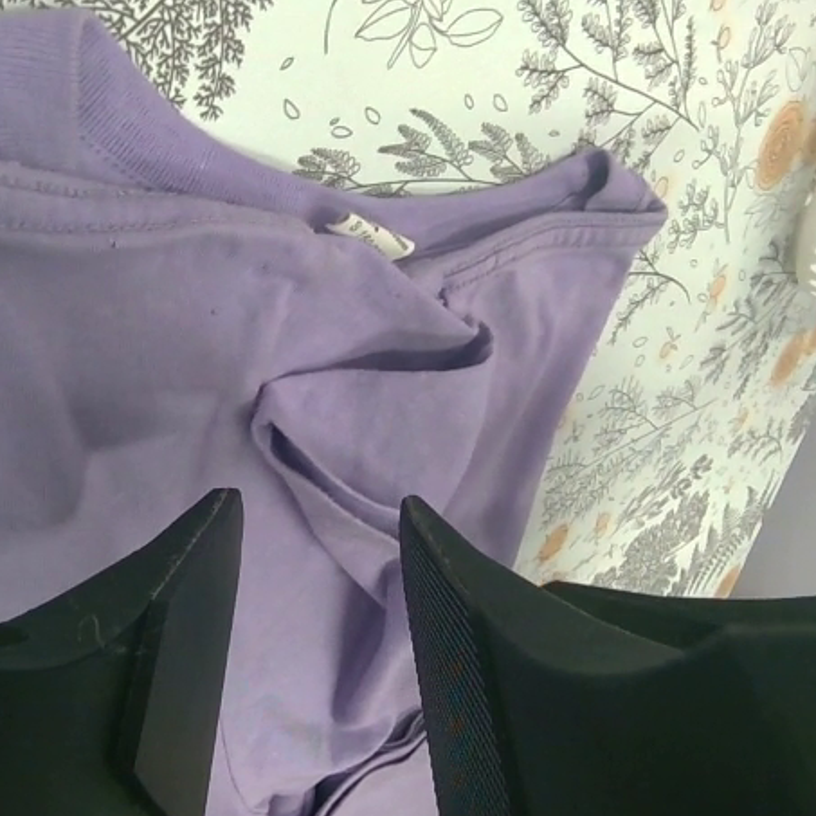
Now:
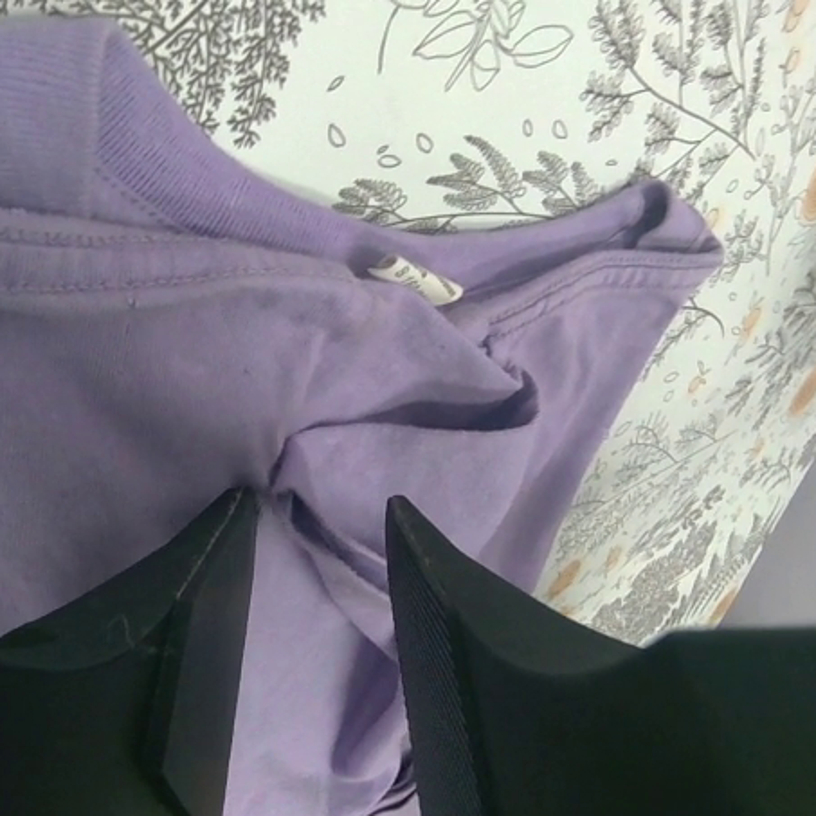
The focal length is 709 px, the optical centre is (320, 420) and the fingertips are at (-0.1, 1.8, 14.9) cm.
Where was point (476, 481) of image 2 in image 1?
[439, 422]
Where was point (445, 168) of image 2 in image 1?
[394, 138]
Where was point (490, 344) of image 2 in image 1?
[446, 296]
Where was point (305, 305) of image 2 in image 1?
[266, 253]
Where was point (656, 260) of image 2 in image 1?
[602, 220]
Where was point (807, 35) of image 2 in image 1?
[736, 13]
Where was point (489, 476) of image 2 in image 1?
[450, 416]
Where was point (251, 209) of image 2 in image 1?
[218, 173]
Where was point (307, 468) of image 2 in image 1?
[284, 412]
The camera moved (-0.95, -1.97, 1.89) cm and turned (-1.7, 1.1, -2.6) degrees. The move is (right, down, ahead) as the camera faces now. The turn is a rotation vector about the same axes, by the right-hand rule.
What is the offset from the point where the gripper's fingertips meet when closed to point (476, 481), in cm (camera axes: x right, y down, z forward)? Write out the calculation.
Same point in image 1: (439, 422)
Lens distortion: small
Corrected for the turn = (439, 422) rotated by (1.7, -1.1, 2.6) degrees = (425, 406)
Shift in y = 406 - 481 = -75 px
Pixels from centre = 406 - 420 = -14 px
Depth = (focal length * move down - pixels from centre * move ahead) / shift = (709 * (-1.97) - (-14) * 1.89) / (-75) = (-1396.73 - (-26.46)) / (-75) = -1370.27 / (-75) = 18.3 cm
Right of the camera = (x - centre x) * depth / focal length = (476 - 320) * 18.3 / 709 = 4.0 cm
Down from the camera = (y - centre y) * depth / focal length = (481 - 420) * 18.3 / 709 = 1.6 cm
Offset = (right, down, depth) - fingertips = (4.0, 1.6, 18.3) - (-0.1, 1.8, 14.9) = (4.1, -0.2, 3.4) cm
Between the fingers? no
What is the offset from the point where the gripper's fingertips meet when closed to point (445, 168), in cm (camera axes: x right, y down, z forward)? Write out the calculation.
Same point in image 1: (394, 138)
Lens distortion: small
Corrected for the turn = (394, 138) rotated by (1.7, -1.1, 2.6) degrees = (394, 117)
Shift in x = 394 - 445 = -51 px
Pixels from centre = 394 - 320 = 74 px
Depth = (focal length * move right - pixels from centre * move ahead) / shift = (709 * (-0.95) - 74 * 1.89) / (-51) = (-673.55 - 139.86) / (-51) = -813.41 / (-51) = 15.9 cm
Right of the camera = (x - centre x) * depth / focal length = (445 - 320) * 15.9 / 709 = 2.8 cm
Down from the camera = (y - centre y) * depth / focal length = (168 - 420) * 15.9 / 709 = -5.7 cm
Offset = (right, down, depth) - fingertips = (2.8, -5.7, 15.9) - (-0.1, 1.8, 14.9) = (2.9, -7.5, 1.0) cm
Between the fingers? no
